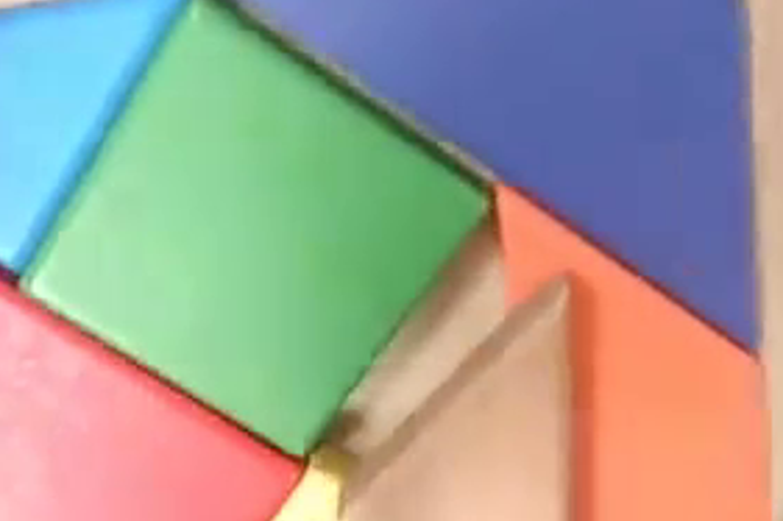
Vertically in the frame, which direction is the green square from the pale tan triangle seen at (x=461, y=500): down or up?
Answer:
up
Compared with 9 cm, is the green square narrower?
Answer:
yes
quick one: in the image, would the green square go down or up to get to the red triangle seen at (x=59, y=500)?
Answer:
down
